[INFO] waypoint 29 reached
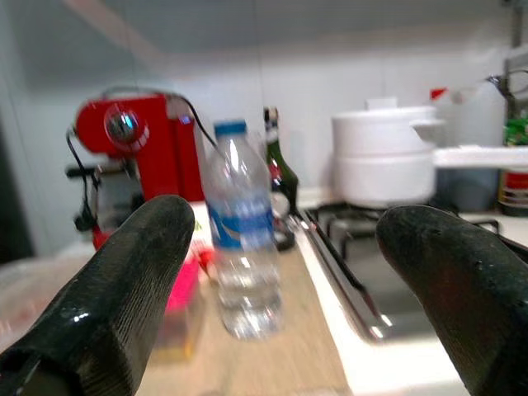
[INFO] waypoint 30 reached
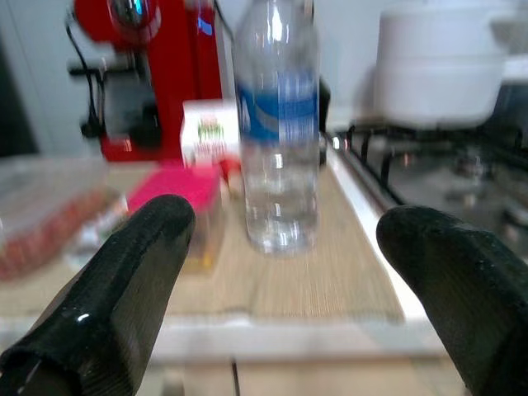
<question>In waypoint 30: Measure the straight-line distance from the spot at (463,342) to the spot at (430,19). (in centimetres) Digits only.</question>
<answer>50.8</answer>
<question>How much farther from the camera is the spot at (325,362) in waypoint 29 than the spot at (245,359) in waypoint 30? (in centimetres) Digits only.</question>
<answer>6.4</answer>
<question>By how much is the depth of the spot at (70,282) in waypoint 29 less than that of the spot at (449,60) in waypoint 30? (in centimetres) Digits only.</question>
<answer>40.2</answer>
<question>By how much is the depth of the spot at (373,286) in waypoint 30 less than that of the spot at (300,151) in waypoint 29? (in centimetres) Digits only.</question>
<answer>53.7</answer>
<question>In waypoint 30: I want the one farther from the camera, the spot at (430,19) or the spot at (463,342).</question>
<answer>spot at (430,19)</answer>
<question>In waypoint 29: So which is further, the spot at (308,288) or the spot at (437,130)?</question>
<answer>spot at (437,130)</answer>
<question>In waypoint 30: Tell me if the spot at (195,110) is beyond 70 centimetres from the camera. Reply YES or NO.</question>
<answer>NO</answer>
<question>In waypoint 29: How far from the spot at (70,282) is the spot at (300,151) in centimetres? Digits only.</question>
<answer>73.8</answer>
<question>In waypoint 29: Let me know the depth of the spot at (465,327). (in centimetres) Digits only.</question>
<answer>7.0</answer>
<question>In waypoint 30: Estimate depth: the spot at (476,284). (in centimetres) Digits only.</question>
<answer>6.5</answer>
